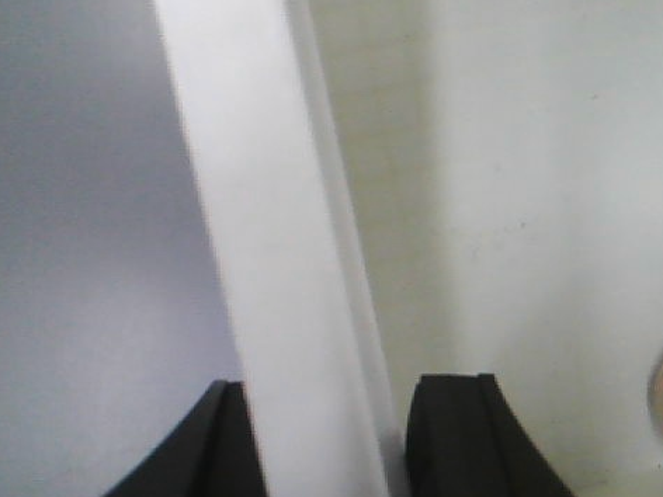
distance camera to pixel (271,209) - 0.084 metres
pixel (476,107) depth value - 0.299 metres
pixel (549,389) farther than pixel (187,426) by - 0.212 metres
